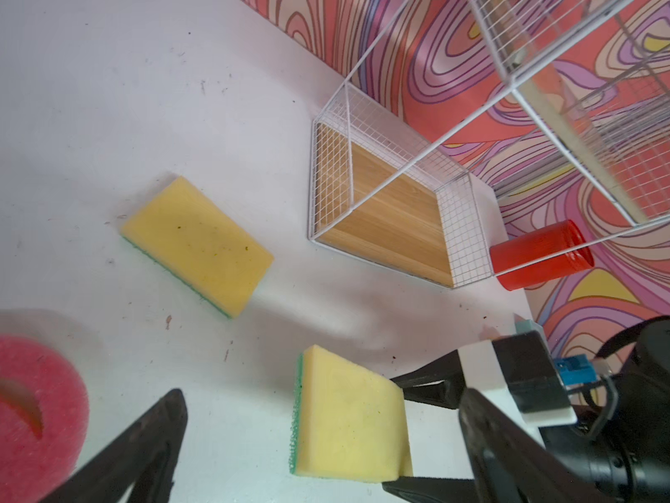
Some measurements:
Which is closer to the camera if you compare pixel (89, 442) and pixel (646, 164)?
pixel (89, 442)
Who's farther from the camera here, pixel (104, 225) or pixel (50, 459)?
pixel (104, 225)
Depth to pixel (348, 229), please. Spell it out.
three hundred eighty-one millimetres
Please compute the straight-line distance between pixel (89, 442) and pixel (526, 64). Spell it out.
three hundred fifty-six millimetres
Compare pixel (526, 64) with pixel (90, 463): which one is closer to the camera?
pixel (90, 463)
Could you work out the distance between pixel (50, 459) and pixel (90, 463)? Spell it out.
one hundred thirty-seven millimetres
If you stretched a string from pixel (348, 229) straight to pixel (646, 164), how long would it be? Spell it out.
seven hundred thirty-one millimetres
